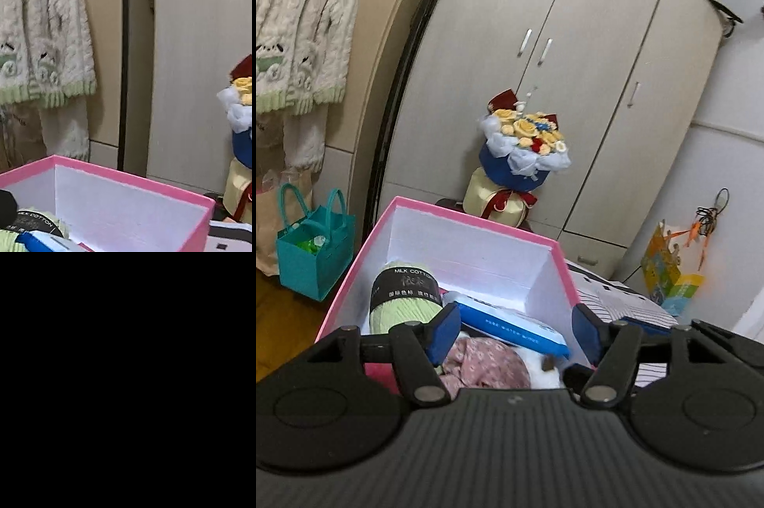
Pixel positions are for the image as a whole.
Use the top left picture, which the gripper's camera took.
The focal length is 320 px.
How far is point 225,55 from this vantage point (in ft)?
3.008

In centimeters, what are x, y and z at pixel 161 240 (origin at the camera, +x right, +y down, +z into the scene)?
(4.0, 11.8, 32.9)

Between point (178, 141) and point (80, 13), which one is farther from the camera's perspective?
point (80, 13)

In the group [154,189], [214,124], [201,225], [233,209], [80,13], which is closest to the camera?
[201,225]

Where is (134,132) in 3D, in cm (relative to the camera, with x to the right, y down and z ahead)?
(3.3, 2.6, 130.6)

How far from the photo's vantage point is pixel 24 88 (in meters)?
0.993

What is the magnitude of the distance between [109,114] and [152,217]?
953mm

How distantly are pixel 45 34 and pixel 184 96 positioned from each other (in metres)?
0.505

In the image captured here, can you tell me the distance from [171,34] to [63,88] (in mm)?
422

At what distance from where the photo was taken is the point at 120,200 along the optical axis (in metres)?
0.351

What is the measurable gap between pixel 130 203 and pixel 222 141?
68.1cm

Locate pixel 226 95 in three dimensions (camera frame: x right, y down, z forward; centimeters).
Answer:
(22.2, -7.3, 69.7)

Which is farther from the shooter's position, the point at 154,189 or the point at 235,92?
the point at 235,92

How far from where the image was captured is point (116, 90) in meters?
1.239

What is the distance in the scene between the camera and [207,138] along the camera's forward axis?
38.64 inches

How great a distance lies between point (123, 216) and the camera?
35.1cm

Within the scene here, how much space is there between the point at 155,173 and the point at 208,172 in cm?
18.4

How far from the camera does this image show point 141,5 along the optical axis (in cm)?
122.2

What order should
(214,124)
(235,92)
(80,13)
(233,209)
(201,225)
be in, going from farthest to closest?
(80,13) → (214,124) → (233,209) → (235,92) → (201,225)

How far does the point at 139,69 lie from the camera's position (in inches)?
49.75

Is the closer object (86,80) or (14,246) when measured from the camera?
(14,246)

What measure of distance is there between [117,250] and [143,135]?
96.6 cm

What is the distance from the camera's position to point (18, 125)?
4.783ft
